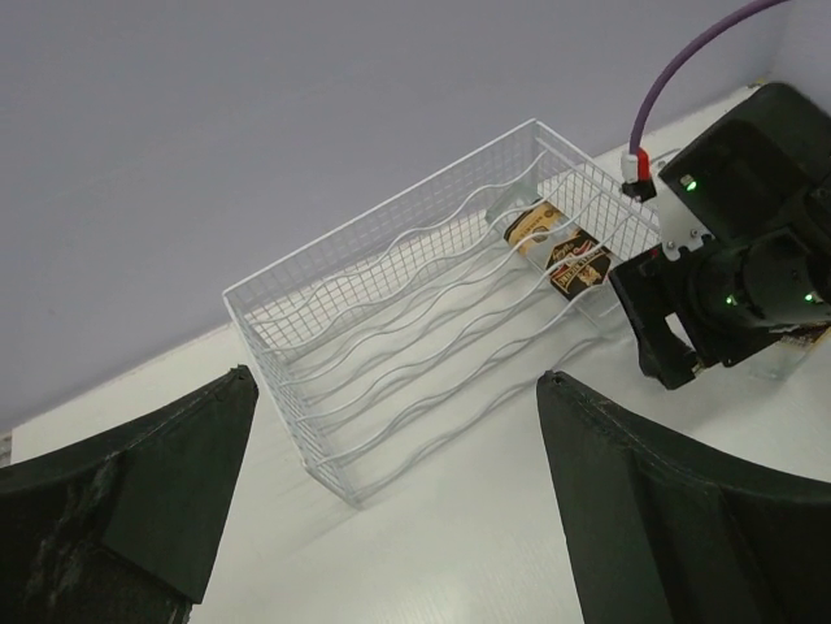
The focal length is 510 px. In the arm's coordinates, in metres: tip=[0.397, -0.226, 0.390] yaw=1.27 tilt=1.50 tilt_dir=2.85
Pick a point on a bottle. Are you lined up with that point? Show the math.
Bottle: at (540, 217)
Where the gripper would land if lowered straight down: (476, 583)
Gap right in the picture ≈ 0.097 m
Gap up in the picture ≈ 0.338 m
Picture right, in the arm's axes = (cos(yaw), sin(yaw)) = (cos(1.27), sin(1.27)) = (0.296, 0.955)
Picture up, in the arm's axes = (-sin(yaw), cos(yaw)) = (-0.955, 0.296)
Move = gap right * picture right + gap up * picture up = 0.097 * (0.296, 0.955) + 0.338 * (-0.955, 0.296) = (-0.294, 0.193) m
New position = tip + move = (0.397, -0.226) + (-0.294, 0.193) = (0.103, -0.033) m
Distance to move = sqrt((-0.294)^2 + 0.193^2) = 0.352 m
Lined up (within 0.02 m)? 0.352 >= 0.02, so no
